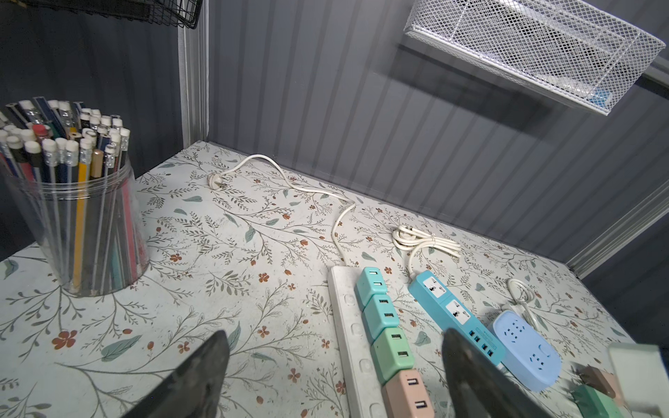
Moving the center of a region of interest from the pencil cup seen at 82,218 over to the white power strip seen at 363,386, is the horizontal move to the left or right? Right.
In a frame centered on the white power strip seen at 363,386 with image x pointing right, is the x coordinate of the pencil cup seen at 82,218 negative or positive? Negative.
Tearing strips off a print of this image starting at its top, which of the white power strip seen at 363,386 or the pencil cup seen at 82,218 is torn away first? The pencil cup.
